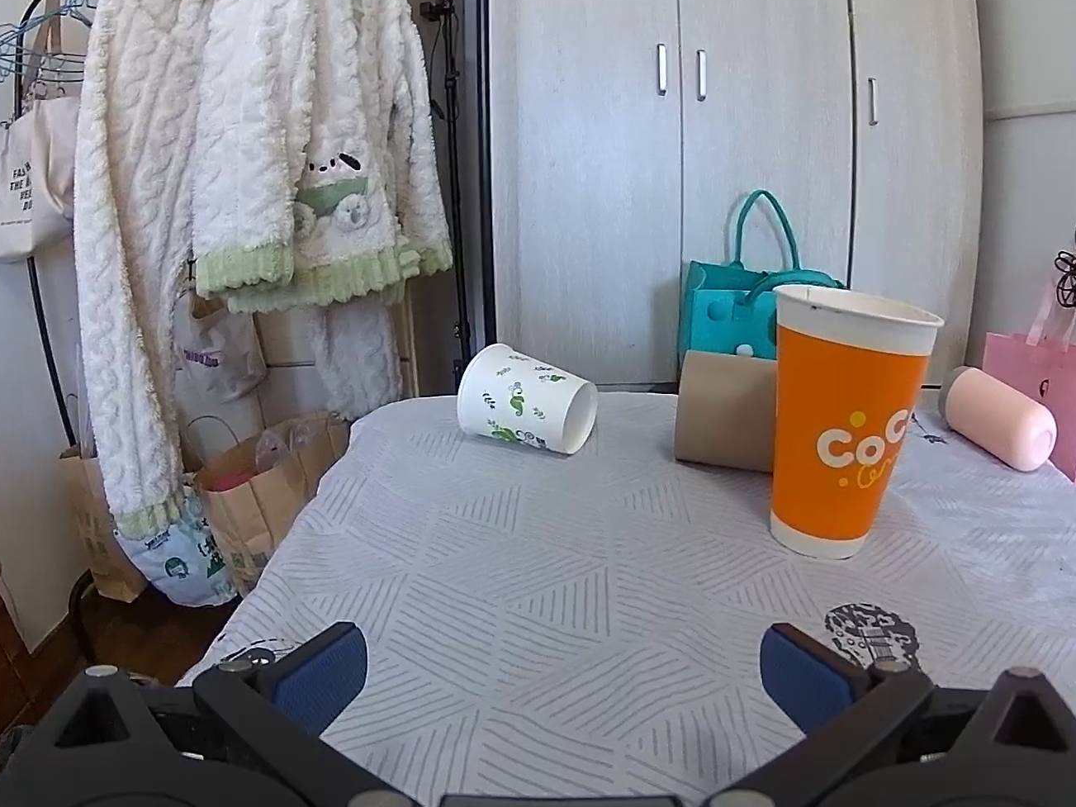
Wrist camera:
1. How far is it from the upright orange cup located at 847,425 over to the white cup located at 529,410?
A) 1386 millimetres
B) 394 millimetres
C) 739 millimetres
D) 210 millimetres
D
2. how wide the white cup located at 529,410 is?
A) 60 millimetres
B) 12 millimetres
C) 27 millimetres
A
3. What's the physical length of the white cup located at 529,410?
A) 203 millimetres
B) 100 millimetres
B
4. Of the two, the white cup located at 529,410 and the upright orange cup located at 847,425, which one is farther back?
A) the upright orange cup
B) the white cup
B
